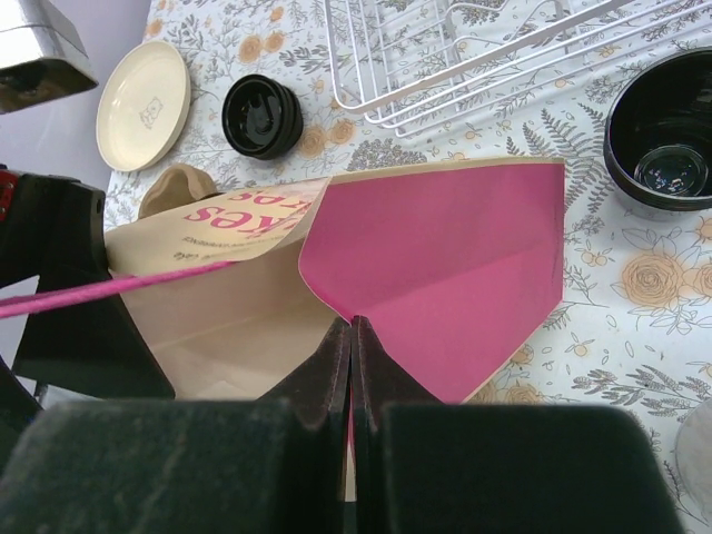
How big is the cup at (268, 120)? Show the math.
Physical size ≈ 9.9 cm
Edge pixels: (223, 103), (301, 134)
Apparent size = √((301 − 223)² + (134 − 103)²) = 84 px
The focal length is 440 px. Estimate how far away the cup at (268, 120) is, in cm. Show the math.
Depth = focal length × physical size / apparent size = 440 × 9.9 / 84 = 51.9 cm
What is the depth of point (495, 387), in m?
0.38
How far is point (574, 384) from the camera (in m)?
0.36
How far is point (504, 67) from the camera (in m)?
0.41
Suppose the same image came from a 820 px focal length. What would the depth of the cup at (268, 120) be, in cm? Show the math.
Depth = focal length × physical size / apparent size = 820 × 9.9 / 84 = 96.6 cm
